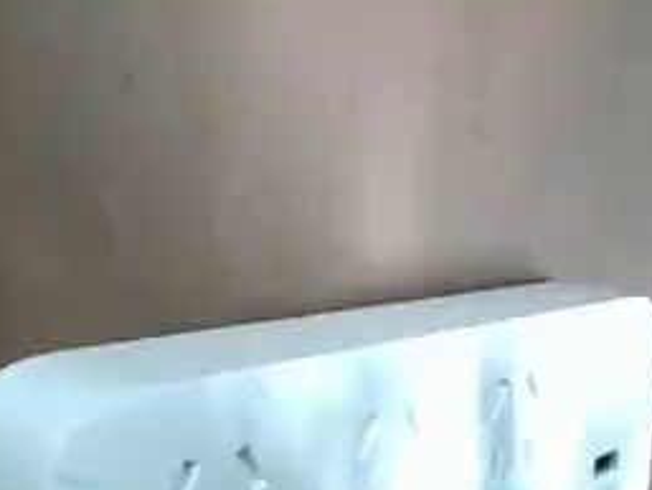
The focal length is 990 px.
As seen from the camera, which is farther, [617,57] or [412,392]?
[617,57]

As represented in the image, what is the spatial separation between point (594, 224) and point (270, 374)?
155 mm

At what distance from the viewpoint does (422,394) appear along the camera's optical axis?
0.190m

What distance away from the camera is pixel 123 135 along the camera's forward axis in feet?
0.540

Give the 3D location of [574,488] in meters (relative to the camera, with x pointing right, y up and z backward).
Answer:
(0.060, -0.058, -0.234)

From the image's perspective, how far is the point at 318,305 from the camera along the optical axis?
20.4cm

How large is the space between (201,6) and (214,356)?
2.41 inches

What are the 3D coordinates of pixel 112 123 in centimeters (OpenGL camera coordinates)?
(-3.5, 2.0, -16.3)

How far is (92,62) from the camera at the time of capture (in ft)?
0.521

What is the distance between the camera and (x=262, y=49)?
0.185 metres

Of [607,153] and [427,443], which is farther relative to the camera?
[607,153]

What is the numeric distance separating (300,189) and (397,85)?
36mm

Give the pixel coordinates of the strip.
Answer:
[295,417]

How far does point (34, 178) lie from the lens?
0.154 meters

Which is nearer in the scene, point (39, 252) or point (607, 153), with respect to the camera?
point (39, 252)

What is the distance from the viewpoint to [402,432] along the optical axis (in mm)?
186

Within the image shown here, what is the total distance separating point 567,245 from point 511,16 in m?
0.069

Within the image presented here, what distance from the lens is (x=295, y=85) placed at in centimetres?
19.2
